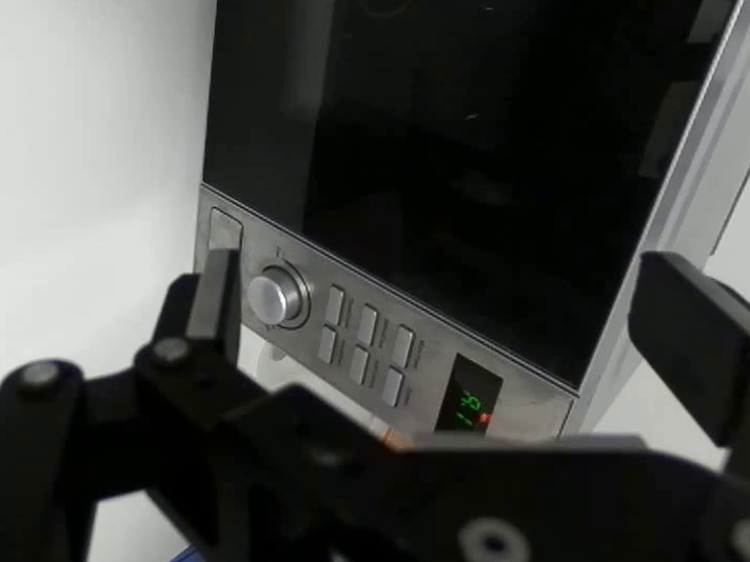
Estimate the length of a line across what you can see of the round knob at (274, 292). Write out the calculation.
Real size ≈ 2.9 cm
Edges: (263, 270), (287, 319)
Size in pixels = √((287 - 263)² + (319 - 270)²) = 55 px
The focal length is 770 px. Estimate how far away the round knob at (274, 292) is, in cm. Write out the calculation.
Distance from the camera = focal length · real size / size in pixels = 770 · 2.9 / 55 = 40.6 cm
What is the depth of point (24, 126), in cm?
35.6
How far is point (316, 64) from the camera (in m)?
0.363
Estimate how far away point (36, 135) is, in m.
0.363
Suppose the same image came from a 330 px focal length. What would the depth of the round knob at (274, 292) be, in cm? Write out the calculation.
Distance from the camera = focal length · real size / size in pixels = 330 · 2.9 / 55 = 17.4 cm
